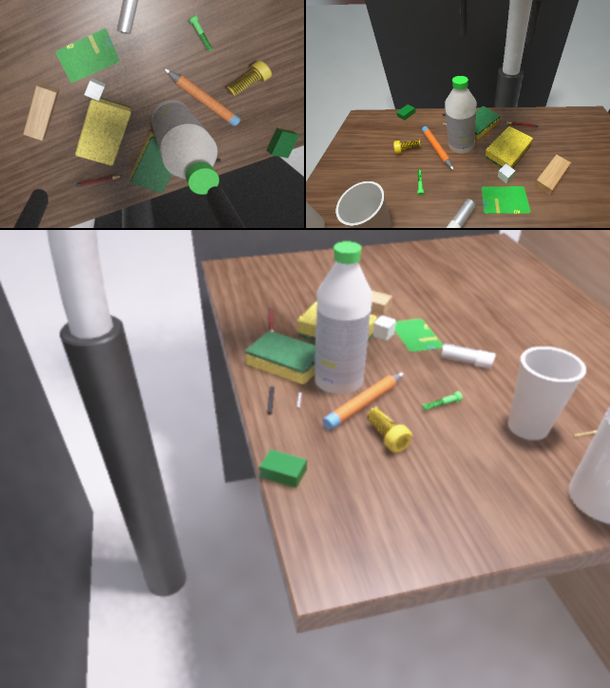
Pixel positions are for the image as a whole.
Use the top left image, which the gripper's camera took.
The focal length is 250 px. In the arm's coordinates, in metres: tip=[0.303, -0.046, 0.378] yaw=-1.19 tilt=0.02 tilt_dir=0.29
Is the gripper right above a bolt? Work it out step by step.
Bolt: pixel (200, 32)
Spot straight below the gripper: (124, 77)
Gap right in the image ≈ 0.113 m
Gap up in the image ≈ 0.066 m
Image right, in the arm's axes = (cos(yaw), sin(yaw)) = (cos(-1.19), sin(-1.19)) = (0.372, -0.928)
Image up, in the arm's axes = (-sin(yaw), cos(yaw)) = (0.928, 0.372)
Move = gap right × image right + gap up × image up = 0.113 × (0.372, -0.928) + 0.066 × (0.928, 0.372) = (0.103, -0.080) m
New position = tip + move = (0.303, -0.046) + (0.103, -0.080) = (0.406, -0.126) m
Distance to move = √(0.103² + (-0.080)²) = 0.130 m
Lined up (within 0.02 m)? 0.130 ≥ 0.02, so no
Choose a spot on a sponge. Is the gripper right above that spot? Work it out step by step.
Sponge: pixel (103, 130)
Spot straight below the gripper: (124, 77)
Gap right in the image ≈ -0.036 m
Gap up in the image ≈ -0.078 m
Image right, in the arm's axes = (cos(yaw), sin(yaw)) = (cos(-1.19), sin(-1.19)) = (0.372, -0.928)
Image up, in the arm's axes = (-sin(yaw), cos(yaw)) = (0.928, 0.372)
Move = gap right × image right + gap up × image up = -0.036 × (0.372, -0.928) + (-0.078) × (0.928, 0.372) = (-0.086, 0.004) m
New position = tip + move = (0.303, -0.046) + (-0.086, 0.004) = (0.217, -0.042) m
Distance to move = √((-0.086)² + 0.004²) = 0.086 m
Lined up (within 0.02 m)? 0.086 ≥ 0.02, so no
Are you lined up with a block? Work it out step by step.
Block: pixel (94, 89)
Spot straight below the gripper: (124, 77)
Gap right in the image ≈ -0.046 m
Gap up in the image ≈ -0.013 m
Image right, in the arm's axes = (cos(yaw), sin(yaw)) = (cos(-1.19), sin(-1.19)) = (0.372, -0.928)
Image up, in the arm's axes = (-sin(yaw), cos(yaw)) = (0.928, 0.372)
Move = gap right × image right + gap up × image up = -0.046 × (0.372, -0.928) + (-0.013) × (0.928, 0.372) = (-0.029, 0.038) m
New position = tip + move = (0.303, -0.046) + (-0.029, 0.038) = (0.274, -0.008) m
Distance to move = √((-0.029)² + 0.038²) = 0.048 m
Lined up (within 0.02 m)? 0.048 ≥ 0.02, so no
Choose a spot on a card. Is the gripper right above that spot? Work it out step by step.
Card: pixel (88, 55)
Spot straight below the gripper: (124, 77)
Gap right in the image ≈ -0.055 m
Gap up in the image ≈ 0.035 m
Image right, in the arm's axes = (cos(yaw), sin(yaw)) = (cos(-1.19), sin(-1.19)) = (0.372, -0.928)
Image up, in the arm's axes = (-sin(yaw), cos(yaw)) = (0.928, 0.372)
Move = gap right × image right + gap up × image up = -0.055 × (0.372, -0.928) + 0.035 × (0.928, 0.372) = (0.012, 0.064) m
New position = tip + move = (0.303, -0.046) + (0.012, 0.064) = (0.315, 0.018) m
Distance to move = √(0.012² + 0.064²) = 0.065 m
Lined up (within 0.02 m)? 0.065 ≥ 0.02, so no
